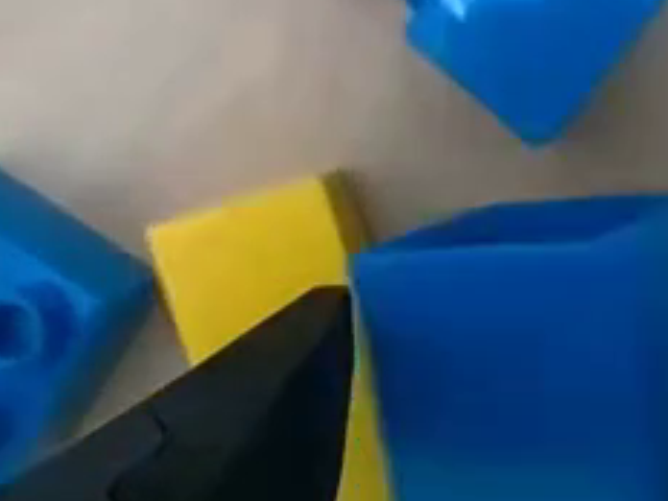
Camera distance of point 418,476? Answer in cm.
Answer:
10.3 centimeters.
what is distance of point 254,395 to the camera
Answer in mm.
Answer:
79 millimeters.
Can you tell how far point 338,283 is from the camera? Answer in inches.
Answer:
4.6 inches.
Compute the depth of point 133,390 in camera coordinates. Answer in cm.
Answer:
14.1 centimeters.
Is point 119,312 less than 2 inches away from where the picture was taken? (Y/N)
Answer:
N.
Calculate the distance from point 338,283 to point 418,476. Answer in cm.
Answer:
2.6 centimeters.
